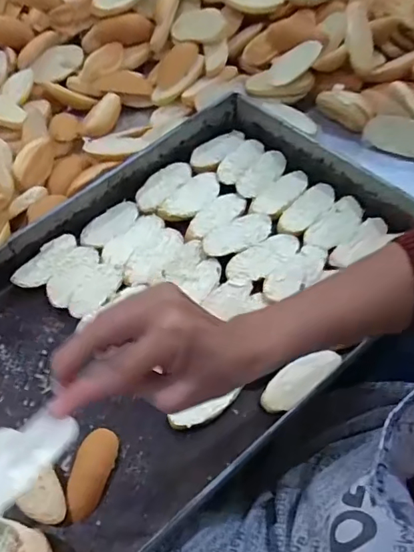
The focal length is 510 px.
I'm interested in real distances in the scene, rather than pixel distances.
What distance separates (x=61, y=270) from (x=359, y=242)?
352 millimetres

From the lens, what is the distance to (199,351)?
0.305 m

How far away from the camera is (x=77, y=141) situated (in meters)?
0.747

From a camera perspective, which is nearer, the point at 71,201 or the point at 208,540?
the point at 208,540

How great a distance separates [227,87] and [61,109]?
24.6cm

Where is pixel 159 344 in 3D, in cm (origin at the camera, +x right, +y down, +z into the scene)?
(-2.8, 4.0, 29.2)

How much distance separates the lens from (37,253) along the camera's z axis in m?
0.596

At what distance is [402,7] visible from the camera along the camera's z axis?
80.0 cm

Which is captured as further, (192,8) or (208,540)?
(192,8)

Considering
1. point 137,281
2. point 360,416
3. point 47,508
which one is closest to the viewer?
point 47,508

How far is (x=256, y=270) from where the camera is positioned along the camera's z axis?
0.602m

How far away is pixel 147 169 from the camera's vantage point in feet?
2.205

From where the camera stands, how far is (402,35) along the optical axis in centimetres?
79.0

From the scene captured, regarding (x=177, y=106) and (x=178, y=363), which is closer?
(x=178, y=363)

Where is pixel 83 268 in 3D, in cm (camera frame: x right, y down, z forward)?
(-14.6, -0.7, 59.8)

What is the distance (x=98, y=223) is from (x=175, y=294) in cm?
34.9

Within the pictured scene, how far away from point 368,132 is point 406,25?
159mm

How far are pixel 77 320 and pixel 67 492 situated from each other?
19.4cm

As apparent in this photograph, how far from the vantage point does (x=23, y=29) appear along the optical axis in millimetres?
804

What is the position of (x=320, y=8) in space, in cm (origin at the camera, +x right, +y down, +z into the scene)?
(15.7, -37.0, 81.1)

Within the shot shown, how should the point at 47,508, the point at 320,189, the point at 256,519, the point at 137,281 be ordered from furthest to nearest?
1. the point at 320,189
2. the point at 137,281
3. the point at 256,519
4. the point at 47,508

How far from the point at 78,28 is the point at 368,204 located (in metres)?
0.506

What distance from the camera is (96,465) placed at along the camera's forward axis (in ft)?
1.552
